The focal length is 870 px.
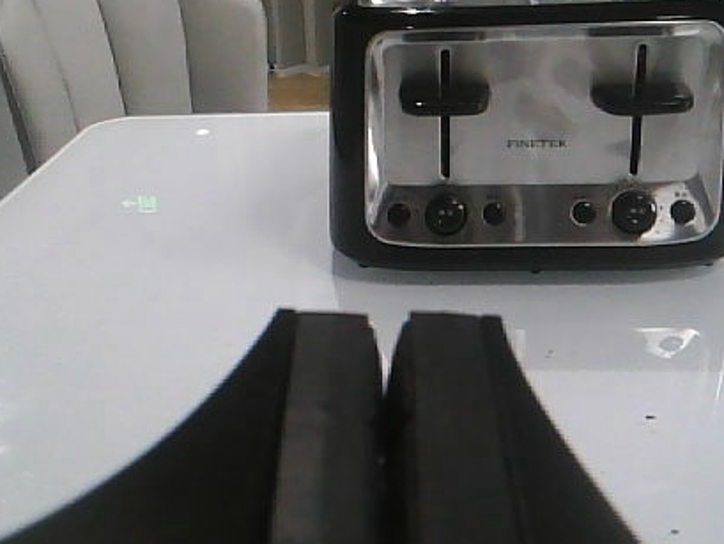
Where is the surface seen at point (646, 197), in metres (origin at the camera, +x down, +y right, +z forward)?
(-0.045, 0.175, 0.526)

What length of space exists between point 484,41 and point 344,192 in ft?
0.424

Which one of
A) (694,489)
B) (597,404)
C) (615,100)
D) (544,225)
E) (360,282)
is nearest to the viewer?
(694,489)

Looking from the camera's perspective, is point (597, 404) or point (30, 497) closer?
point (30, 497)

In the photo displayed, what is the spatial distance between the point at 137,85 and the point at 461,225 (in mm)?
1197

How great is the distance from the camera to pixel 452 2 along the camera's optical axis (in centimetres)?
50.5

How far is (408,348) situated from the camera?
4.23 inches

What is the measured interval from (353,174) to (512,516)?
0.469 m

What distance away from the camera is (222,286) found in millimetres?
575

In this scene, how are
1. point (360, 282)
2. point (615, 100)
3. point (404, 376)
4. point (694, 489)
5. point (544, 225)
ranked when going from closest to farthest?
point (404, 376) → point (694, 489) → point (615, 100) → point (544, 225) → point (360, 282)

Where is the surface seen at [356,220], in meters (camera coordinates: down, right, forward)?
(-0.033, -0.003, 0.552)

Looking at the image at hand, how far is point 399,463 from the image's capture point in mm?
89

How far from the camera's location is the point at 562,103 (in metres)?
0.509

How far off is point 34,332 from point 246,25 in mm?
1159

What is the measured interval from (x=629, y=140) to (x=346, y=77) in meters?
0.176

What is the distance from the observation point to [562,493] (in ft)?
0.272

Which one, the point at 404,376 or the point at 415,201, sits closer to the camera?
the point at 404,376

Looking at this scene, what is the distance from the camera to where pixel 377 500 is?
83 millimetres

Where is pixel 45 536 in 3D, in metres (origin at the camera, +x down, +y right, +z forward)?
(0.020, -0.024, 0.070)

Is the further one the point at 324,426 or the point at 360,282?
the point at 360,282

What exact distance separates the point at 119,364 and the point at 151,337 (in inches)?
1.16

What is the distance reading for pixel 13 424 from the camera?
45.2cm

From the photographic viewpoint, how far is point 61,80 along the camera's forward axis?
4.828 ft
